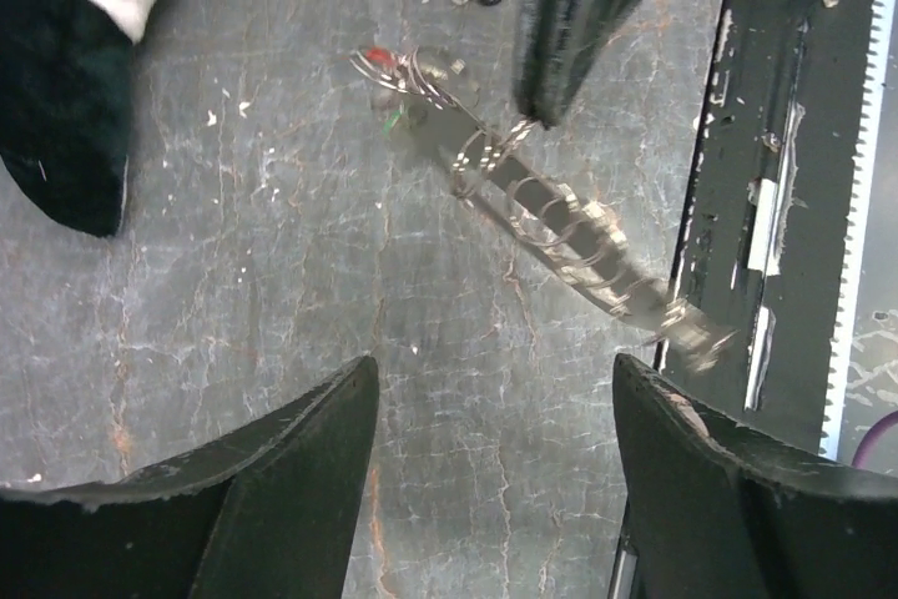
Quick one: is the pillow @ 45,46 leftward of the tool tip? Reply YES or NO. YES
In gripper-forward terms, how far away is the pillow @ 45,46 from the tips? 9.0 in
